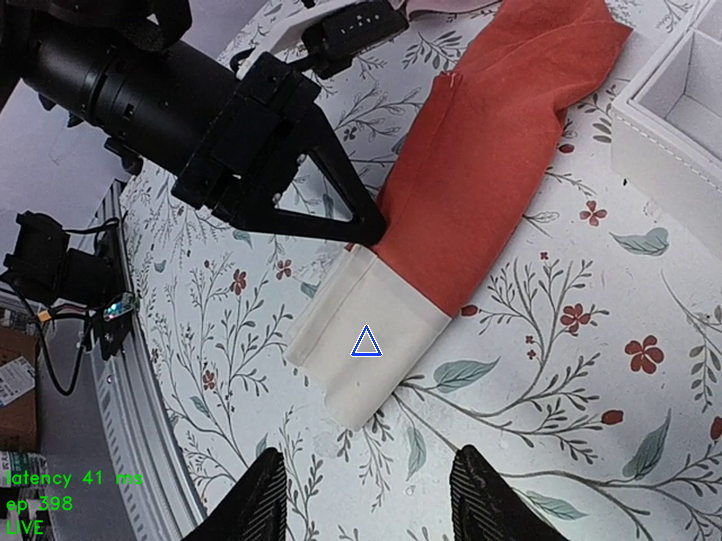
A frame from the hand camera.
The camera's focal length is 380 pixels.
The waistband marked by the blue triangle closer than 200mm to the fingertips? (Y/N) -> Y
